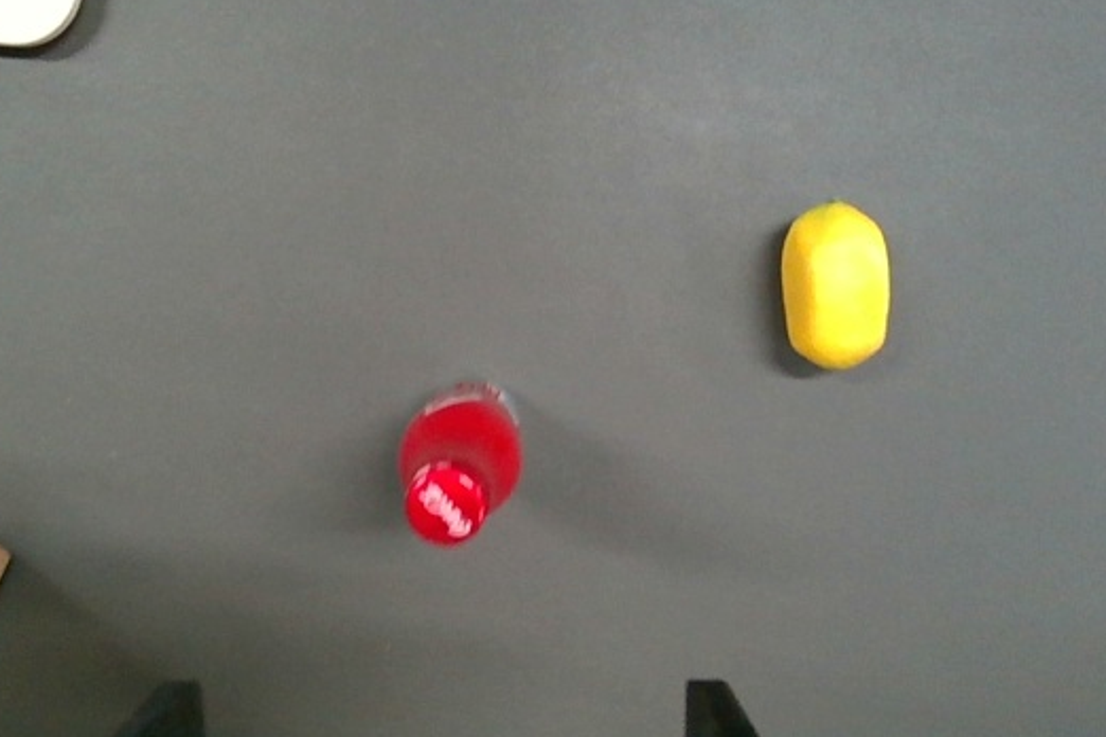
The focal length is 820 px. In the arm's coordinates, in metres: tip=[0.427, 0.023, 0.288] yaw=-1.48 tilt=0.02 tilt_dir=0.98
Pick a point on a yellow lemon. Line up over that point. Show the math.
Yellow lemon: at (837, 267)
Spot straight below the gripper: (464, 537)
Error right in the picture: about 0.175 m
Error up in the picture: about 0.093 m
Picture right, in the arm's axes = (cos(yaw), sin(yaw)) = (cos(-1.48), sin(-1.48)) = (0.091, -0.996)
Picture up, in the arm's axes = (-sin(yaw), cos(yaw)) = (0.996, 0.091)
Move = error right * picture right + error up * picture up = 0.175 * (0.091, -0.996) + 0.093 * (0.996, 0.091) = (0.109, -0.166) m
New position = tip + move = (0.427, 0.023) + (0.109, -0.166) = (0.536, -0.143) m
Length of the move = sqrt(0.109^2 + (-0.166)^2) = 0.199 m
Lined up before the move (within 0.02 m)? 0.199 >= 0.02, so no
